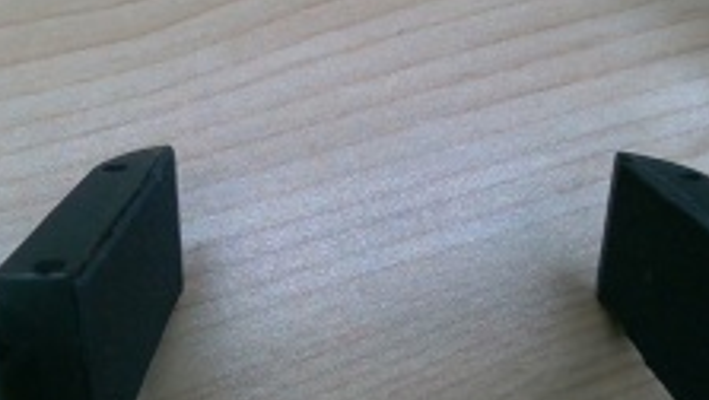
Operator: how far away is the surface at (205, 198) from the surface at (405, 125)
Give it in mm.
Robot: About 37 mm
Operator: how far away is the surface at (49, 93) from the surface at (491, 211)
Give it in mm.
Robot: About 79 mm
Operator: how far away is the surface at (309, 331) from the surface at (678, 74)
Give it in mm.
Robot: About 84 mm
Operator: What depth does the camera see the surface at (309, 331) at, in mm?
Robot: About 103 mm
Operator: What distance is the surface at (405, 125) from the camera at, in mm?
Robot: About 121 mm
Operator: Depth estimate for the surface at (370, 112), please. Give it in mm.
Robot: About 121 mm
